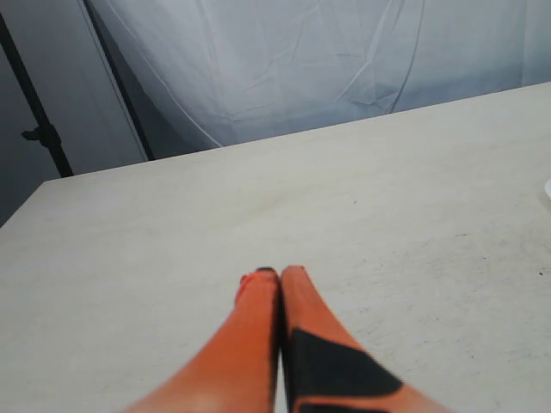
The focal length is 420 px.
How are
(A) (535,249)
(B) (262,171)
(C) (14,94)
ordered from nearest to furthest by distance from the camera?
(A) (535,249), (B) (262,171), (C) (14,94)

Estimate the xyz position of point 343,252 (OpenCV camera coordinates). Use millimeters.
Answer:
(71, 66, 430)

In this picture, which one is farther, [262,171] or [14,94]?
[14,94]

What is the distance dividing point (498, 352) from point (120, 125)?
82.1 cm

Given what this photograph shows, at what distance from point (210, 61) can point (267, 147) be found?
0.186 metres

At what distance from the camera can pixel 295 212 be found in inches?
20.09

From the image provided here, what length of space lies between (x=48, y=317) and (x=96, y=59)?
55.9cm

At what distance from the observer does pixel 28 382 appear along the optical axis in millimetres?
365

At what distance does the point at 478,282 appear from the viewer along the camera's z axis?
0.365m

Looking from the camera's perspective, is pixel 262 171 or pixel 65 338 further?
pixel 262 171

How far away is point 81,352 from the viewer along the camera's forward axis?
38.2 cm

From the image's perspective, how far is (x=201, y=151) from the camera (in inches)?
32.62

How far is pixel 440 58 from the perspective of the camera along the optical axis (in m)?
0.745

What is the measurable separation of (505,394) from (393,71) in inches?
23.20

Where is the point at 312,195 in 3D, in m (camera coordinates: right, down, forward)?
(0.049, 0.011, 0.539)

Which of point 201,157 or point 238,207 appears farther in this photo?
point 201,157

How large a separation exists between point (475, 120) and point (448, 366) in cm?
43.4

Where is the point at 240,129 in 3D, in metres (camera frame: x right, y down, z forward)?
(-0.063, -0.110, 0.801)

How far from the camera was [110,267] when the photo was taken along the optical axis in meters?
0.485

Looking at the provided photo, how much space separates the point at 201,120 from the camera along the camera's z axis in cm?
80.0

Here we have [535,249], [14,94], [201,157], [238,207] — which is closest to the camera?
[535,249]

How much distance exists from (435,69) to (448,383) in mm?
597

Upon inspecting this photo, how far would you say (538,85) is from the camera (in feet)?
2.339
